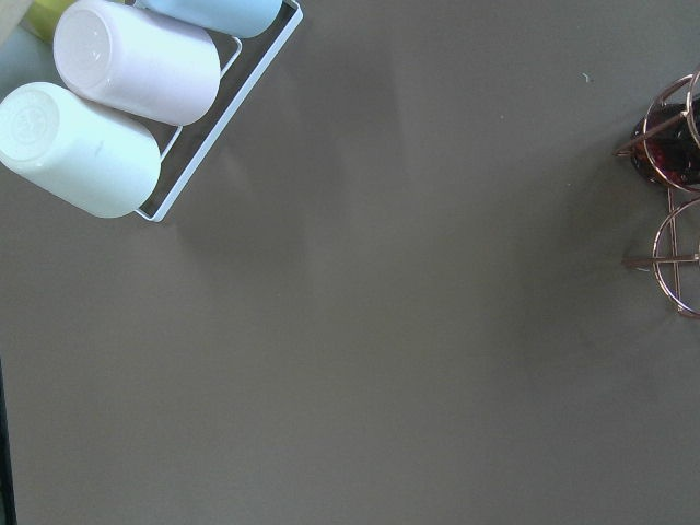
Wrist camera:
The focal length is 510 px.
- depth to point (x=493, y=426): 42.0 centimetres
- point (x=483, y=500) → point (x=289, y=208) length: 29.4 centimetres
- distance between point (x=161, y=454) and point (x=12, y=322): 18.6 centimetres
